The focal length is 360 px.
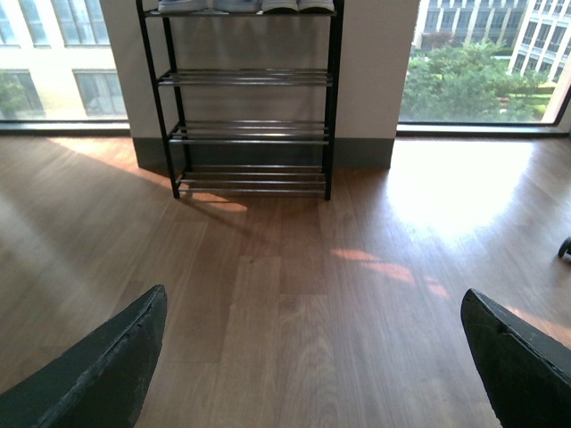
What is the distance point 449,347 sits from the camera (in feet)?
2.203

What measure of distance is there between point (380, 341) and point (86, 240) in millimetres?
775

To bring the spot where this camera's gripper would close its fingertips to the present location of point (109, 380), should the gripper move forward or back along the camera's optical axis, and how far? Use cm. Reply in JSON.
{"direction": "back", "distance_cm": 3.0}

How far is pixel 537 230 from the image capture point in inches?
39.42

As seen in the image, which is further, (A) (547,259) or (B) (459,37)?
(B) (459,37)

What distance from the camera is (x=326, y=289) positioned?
79.8 cm

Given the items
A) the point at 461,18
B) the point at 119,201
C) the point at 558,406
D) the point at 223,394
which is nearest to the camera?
the point at 558,406

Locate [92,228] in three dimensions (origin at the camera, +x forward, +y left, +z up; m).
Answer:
(0.980, 0.537, -0.029)

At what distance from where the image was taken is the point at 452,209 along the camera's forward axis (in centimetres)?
109.3

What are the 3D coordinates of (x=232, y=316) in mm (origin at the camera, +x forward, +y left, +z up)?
(732, 110, -203)

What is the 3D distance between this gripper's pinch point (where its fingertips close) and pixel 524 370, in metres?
0.051

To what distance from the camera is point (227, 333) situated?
0.698 m

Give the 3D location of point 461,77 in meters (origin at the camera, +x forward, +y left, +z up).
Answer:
(1.545, -0.772, 0.620)

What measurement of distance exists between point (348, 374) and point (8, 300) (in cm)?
73.0

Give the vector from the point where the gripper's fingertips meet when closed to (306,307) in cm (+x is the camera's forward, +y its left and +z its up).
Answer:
(65.3, -3.6, -16.6)

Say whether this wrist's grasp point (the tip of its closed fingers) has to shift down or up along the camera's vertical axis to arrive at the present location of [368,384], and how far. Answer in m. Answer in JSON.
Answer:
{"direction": "down", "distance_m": 0.265}

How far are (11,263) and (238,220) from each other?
56.8cm

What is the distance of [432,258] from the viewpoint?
0.890 metres

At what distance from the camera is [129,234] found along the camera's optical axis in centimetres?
95.8

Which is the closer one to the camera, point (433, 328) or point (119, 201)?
point (433, 328)

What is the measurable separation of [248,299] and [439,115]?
1.346 m

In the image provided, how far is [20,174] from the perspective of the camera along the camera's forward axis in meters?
1.248

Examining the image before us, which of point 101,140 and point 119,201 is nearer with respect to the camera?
point 119,201

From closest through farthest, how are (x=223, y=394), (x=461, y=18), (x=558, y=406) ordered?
(x=558, y=406), (x=223, y=394), (x=461, y=18)

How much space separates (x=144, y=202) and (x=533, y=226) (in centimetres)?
116.4

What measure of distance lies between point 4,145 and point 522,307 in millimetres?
1880

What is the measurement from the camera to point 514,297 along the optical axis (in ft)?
2.554
